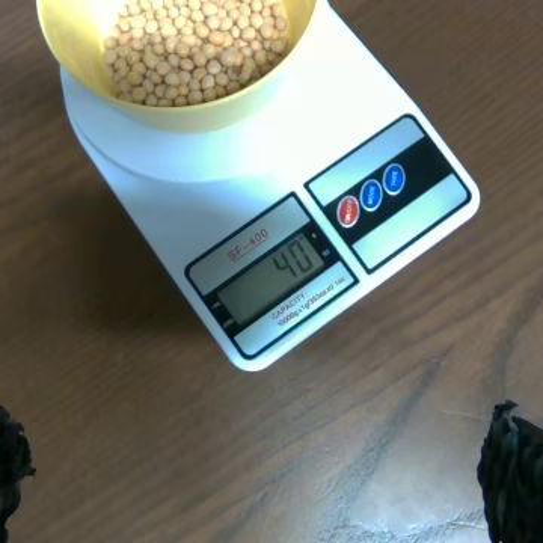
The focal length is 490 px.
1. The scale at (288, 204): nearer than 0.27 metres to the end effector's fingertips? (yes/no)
Yes.
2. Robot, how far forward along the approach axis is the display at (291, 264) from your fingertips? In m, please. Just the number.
0.147
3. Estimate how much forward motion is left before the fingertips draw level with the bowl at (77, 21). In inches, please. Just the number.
6.6
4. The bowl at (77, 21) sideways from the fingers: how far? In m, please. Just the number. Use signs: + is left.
+0.078
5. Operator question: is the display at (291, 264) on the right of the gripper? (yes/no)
Yes.
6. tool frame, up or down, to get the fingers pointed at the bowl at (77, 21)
up
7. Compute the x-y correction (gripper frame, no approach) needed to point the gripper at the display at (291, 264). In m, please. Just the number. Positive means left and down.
[-0.017, +0.030]
